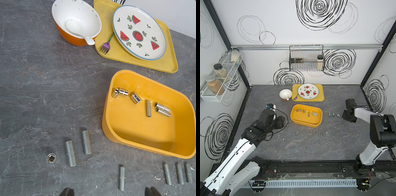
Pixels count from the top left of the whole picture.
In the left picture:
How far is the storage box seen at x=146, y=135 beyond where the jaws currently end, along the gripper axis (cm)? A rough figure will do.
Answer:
The storage box seen at x=146, y=135 is 23 cm ahead.
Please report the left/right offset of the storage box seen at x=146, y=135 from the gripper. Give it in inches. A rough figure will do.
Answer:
Maybe 4 in right.
